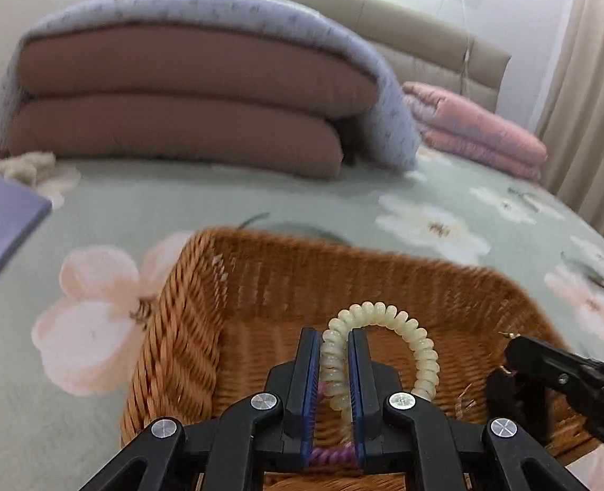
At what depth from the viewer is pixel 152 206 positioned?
36.6cm

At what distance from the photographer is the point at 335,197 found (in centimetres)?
49.5

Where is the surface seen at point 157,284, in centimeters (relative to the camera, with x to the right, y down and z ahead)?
(-12.5, 3.2, 26.0)

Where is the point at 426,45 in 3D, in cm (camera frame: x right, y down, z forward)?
(61.3, -104.7, 137.5)

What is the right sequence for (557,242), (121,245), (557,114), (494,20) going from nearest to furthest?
(121,245)
(557,242)
(494,20)
(557,114)

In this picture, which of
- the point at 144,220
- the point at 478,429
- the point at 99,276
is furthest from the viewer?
the point at 144,220

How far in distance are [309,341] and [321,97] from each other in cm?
47.0

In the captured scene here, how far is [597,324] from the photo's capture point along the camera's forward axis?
33.6 centimetres

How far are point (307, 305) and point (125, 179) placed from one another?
335 millimetres

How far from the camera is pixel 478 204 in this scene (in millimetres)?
653

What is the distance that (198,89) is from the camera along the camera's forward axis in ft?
1.45

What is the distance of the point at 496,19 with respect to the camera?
139.0cm

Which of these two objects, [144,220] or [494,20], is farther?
[494,20]

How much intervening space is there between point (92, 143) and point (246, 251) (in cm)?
39.1

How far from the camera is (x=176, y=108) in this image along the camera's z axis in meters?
0.44

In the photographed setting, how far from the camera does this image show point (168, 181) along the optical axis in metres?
0.43

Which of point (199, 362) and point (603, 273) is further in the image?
point (603, 273)

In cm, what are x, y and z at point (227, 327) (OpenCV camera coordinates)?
(-5.4, 5.9, 22.6)

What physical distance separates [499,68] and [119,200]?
2009 millimetres

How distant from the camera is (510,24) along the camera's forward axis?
1.40m

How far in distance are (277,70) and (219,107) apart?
0.348 ft

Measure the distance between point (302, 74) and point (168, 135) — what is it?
22.8 cm

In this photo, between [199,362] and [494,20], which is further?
[494,20]
